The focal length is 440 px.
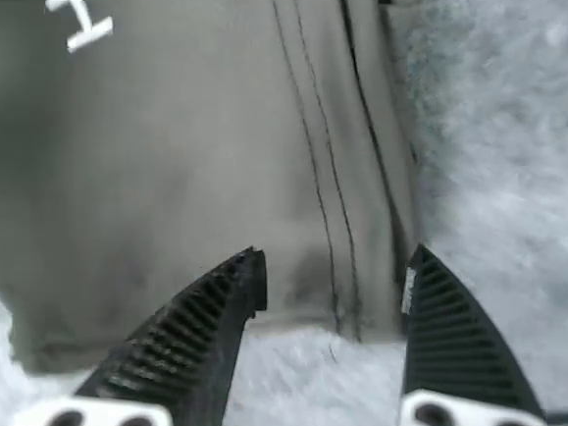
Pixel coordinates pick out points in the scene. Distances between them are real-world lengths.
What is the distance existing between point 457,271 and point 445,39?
75 millimetres

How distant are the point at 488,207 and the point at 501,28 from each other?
0.05m

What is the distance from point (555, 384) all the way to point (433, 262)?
0.09 metres

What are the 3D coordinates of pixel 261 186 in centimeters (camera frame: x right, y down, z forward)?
(-0.8, -0.9, 15.6)

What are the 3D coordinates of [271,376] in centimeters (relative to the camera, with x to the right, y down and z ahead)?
(-0.5, 6.7, 18.4)

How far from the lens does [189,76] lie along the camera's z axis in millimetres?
147

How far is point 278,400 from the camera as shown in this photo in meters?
0.19

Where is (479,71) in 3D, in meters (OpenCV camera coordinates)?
(0.058, -0.042, 0.135)

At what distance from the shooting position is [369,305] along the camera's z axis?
157 millimetres

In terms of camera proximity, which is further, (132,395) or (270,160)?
(270,160)

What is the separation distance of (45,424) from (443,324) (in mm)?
79

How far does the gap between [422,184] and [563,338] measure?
0.238 feet

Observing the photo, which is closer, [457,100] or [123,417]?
[123,417]

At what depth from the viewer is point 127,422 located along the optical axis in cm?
7.5

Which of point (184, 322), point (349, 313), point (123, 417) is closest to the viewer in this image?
point (123, 417)

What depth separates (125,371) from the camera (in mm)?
87

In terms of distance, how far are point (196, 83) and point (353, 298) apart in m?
0.09

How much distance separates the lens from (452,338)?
0.305 ft

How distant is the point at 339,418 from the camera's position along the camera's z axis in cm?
18.3

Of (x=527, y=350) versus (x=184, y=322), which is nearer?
(x=184, y=322)

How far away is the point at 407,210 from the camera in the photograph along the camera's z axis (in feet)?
0.46

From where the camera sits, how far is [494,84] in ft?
0.45

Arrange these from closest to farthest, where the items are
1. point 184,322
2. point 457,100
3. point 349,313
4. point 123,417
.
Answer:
point 123,417, point 184,322, point 457,100, point 349,313
